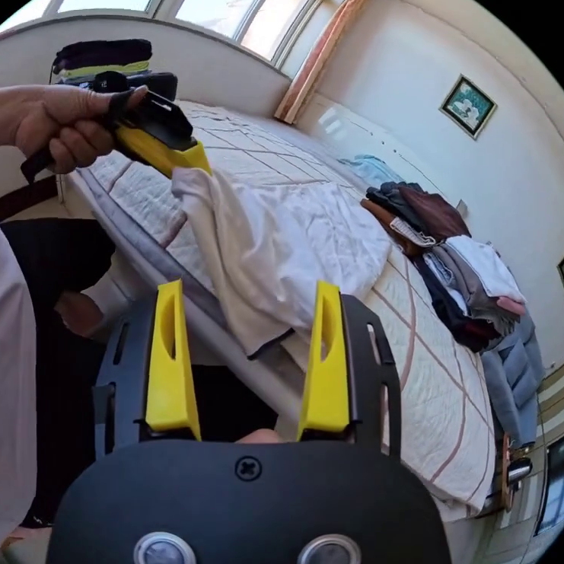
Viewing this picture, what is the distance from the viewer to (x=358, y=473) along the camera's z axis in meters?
0.039

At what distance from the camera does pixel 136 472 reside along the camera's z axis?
0.101 ft

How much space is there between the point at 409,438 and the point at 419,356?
0.455ft

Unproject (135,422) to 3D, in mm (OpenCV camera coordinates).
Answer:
(-46, 44, 47)

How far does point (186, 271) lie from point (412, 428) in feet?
1.332

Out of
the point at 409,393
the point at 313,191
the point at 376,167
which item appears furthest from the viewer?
the point at 376,167

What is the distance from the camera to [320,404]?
0.062 m

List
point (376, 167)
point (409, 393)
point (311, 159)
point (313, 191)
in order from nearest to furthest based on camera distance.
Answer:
point (409, 393)
point (313, 191)
point (311, 159)
point (376, 167)

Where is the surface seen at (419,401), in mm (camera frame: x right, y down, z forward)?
(219, 173, 259)

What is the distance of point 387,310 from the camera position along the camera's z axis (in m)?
0.345

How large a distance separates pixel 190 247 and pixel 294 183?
14.48 inches

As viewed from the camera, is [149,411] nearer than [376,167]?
Yes

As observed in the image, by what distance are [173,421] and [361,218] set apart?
0.600 metres

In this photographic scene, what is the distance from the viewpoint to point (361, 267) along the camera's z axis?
347 millimetres

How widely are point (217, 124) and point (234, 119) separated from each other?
399 millimetres

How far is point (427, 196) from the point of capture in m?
0.739

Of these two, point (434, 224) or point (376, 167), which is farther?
point (376, 167)

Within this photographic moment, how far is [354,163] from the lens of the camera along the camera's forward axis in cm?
184.8

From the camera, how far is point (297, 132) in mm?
1970

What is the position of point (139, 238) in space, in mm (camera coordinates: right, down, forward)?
(-232, -79, 300)

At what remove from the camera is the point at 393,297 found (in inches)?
15.34

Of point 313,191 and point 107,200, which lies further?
point 313,191

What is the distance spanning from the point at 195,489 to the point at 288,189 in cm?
48.6
